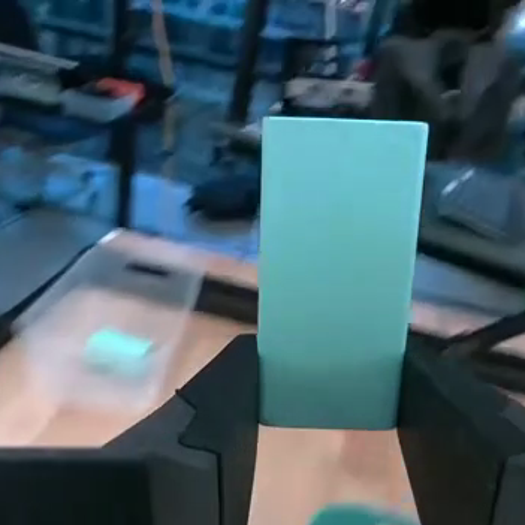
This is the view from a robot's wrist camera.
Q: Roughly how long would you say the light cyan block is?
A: Approximately 6.2 cm
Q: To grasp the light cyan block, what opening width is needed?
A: Approximately 3.0 cm
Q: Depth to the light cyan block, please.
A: Approximately 9.5 cm
